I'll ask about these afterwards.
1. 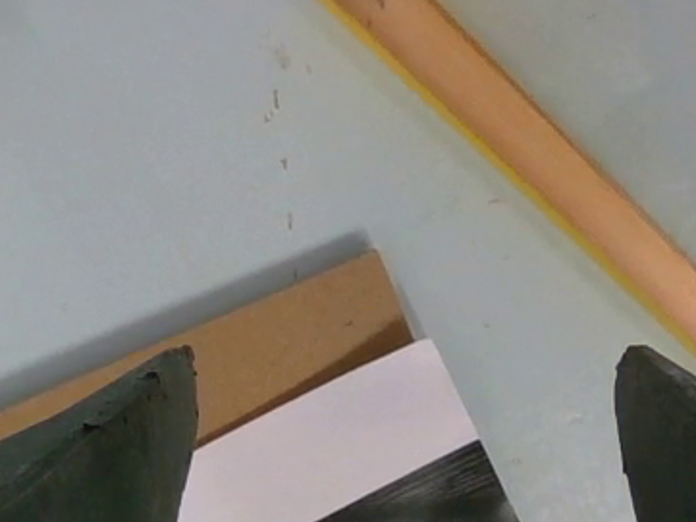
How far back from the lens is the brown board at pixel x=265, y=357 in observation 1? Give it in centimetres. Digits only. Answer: 22.7
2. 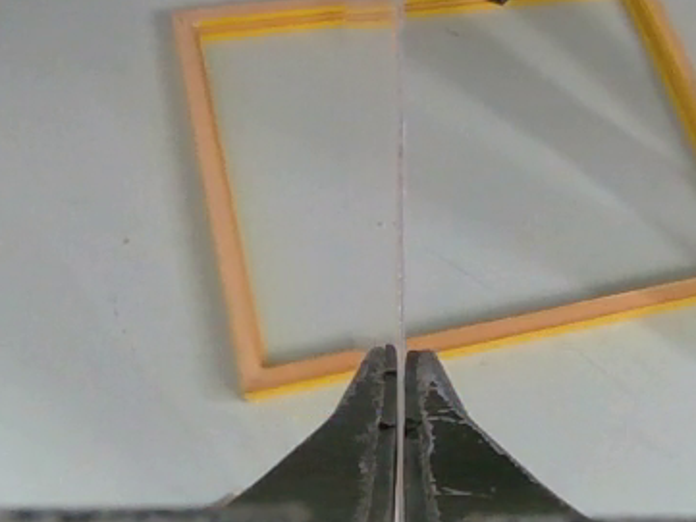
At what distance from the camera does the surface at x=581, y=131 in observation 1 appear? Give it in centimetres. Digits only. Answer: 22.7
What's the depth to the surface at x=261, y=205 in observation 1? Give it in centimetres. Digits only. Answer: 21.8
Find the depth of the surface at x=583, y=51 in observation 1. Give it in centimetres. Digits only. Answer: 22.1
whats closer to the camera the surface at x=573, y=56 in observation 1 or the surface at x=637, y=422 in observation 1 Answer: surface at x=637, y=422 in observation 1
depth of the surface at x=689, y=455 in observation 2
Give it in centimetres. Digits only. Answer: 58.5
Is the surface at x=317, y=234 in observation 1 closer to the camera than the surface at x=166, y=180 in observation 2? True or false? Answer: True.
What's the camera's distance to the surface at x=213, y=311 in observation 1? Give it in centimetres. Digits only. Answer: 22.3
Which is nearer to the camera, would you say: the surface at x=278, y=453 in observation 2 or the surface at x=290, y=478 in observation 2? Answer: surface at x=290, y=478 in observation 2
